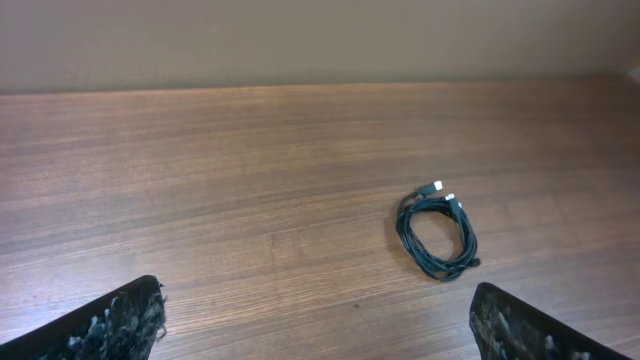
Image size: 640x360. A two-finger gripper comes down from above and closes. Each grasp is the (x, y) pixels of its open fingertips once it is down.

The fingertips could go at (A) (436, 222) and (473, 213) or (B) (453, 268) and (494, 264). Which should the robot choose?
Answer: A

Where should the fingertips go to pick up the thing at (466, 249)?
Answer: [[396, 245], [423, 239]]

